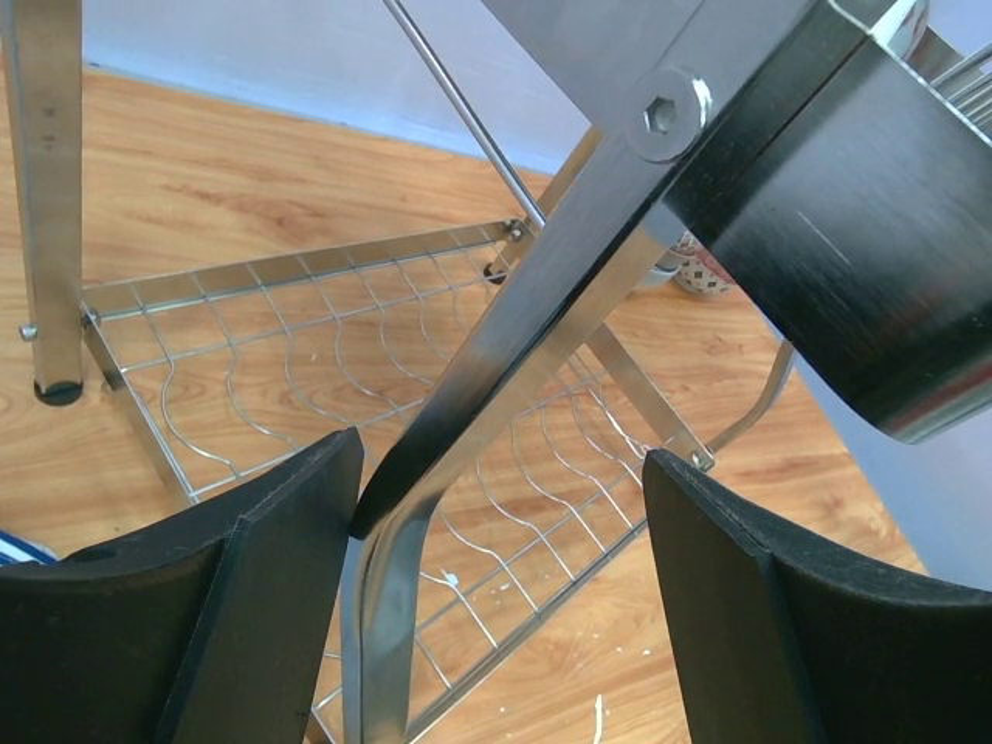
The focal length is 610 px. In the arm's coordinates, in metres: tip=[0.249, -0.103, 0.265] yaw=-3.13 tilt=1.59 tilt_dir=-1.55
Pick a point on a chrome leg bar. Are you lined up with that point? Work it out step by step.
Chrome leg bar: at (589, 295)
Going straight down, the gripper lands at: (276, 689)
Error right in the picture ≈ -0.020 m (measured parallel to the ground, though from here the point appears right of the landing spot)
Error up in the picture ≈ -0.020 m (measured parallel to the ground, though from here the point appears above the landing spot)
Picture right, in the arm's axes = (cos(yaw), sin(yaw)) = (cos(-3.13), sin(-3.13)) = (-1.000, -0.012)
Picture up, in the arm's axes = (-sin(yaw), cos(yaw)) = (0.012, -1.000)
Move = error right × picture right + error up × picture up = -0.020 × (-1.000, -0.012) + (-0.020) × (0.012, -1.000) = (0.020, 0.020) m
Target = tip + move = (0.249, -0.103) + (0.020, 0.020) = (0.269, -0.083) m
Length of the move = √(0.020² + 0.020²) = 0.028 m
Lined up (within 0.02 m)? 0.028 ≥ 0.02, so no
